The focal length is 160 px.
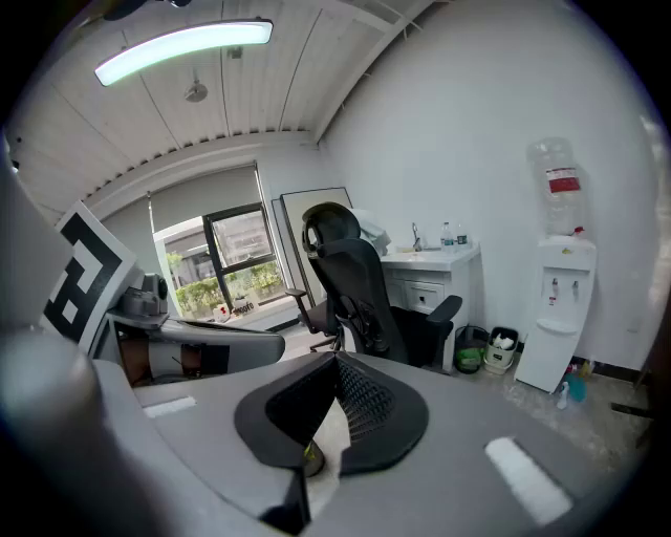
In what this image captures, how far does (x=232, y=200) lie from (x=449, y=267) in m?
2.46

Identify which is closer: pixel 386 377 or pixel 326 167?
pixel 386 377

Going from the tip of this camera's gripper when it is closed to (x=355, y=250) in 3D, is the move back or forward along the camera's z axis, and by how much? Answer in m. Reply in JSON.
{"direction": "forward", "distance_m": 0.339}

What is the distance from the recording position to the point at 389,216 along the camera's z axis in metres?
1.43

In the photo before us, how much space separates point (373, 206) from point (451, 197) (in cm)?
78.5

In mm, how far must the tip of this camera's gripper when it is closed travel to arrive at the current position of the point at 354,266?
399

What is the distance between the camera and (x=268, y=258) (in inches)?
85.00

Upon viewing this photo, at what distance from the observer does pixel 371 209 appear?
1.59 metres

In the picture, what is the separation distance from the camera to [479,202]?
76.1 centimetres

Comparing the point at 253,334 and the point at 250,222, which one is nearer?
the point at 253,334

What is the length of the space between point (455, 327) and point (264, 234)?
236.7 centimetres

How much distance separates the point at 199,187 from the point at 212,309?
5.666 feet

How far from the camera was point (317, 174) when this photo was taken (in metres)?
2.03

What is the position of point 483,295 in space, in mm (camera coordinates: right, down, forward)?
(1039, 172, 881)

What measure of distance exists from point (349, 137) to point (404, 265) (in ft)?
5.28

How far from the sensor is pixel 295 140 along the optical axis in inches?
72.53

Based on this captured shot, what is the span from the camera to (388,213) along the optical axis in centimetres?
142.2

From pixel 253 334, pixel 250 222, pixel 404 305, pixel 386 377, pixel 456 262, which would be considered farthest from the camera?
pixel 250 222

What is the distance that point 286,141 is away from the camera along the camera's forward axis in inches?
70.99

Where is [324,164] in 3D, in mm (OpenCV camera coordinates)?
(-179, -1555, 2057)

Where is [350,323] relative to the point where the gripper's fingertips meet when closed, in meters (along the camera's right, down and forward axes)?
(0.069, 0.183, 0.585)

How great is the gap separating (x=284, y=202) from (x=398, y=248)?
129.1cm

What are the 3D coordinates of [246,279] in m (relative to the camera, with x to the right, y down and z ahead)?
(-1.262, 0.121, 2.058)

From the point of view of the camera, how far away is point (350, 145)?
1525 mm

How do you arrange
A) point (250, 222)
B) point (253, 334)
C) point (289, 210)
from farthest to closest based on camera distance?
point (250, 222), point (289, 210), point (253, 334)

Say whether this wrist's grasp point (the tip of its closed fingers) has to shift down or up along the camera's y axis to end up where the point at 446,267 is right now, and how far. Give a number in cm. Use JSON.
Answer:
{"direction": "up", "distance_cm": 6.8}

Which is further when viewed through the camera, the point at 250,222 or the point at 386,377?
the point at 250,222
